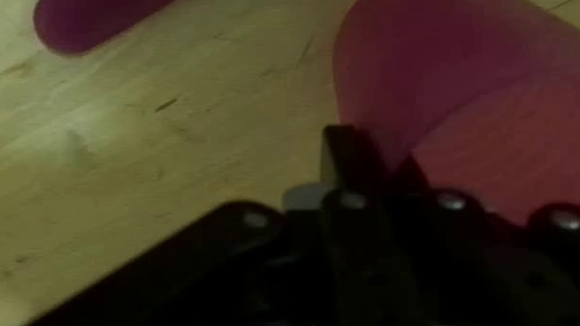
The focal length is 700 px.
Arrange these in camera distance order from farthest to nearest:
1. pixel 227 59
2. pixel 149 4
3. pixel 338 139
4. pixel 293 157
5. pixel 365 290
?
pixel 293 157 → pixel 227 59 → pixel 149 4 → pixel 338 139 → pixel 365 290

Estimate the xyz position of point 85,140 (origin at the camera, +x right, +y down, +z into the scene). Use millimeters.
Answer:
(-71, -8, 238)

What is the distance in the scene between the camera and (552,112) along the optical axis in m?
0.205

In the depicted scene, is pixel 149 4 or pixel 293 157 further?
pixel 293 157

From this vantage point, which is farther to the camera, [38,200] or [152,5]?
[38,200]

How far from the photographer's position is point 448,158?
215 millimetres

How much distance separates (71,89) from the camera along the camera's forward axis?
0.744ft

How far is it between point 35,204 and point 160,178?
0.153ft

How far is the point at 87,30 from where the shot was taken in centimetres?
20.9

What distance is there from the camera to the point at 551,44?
147mm

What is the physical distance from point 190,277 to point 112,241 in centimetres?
16.7

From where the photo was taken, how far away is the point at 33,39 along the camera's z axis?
21.5 centimetres

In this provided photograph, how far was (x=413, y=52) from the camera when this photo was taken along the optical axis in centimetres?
16.7

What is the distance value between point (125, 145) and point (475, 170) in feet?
0.380

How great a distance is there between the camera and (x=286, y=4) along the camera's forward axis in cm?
22.1

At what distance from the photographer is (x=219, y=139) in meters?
0.245

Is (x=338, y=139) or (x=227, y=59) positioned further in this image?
(x=227, y=59)

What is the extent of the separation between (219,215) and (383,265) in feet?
0.105

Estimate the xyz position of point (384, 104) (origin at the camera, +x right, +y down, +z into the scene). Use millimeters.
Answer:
(22, -14, 163)

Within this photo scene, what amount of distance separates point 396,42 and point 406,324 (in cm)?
9.9

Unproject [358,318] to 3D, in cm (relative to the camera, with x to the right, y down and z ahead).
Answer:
(0.8, 2.0, 9.2)

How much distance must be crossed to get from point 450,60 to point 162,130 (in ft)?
0.386

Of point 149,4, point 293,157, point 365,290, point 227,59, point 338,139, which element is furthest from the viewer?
point 293,157
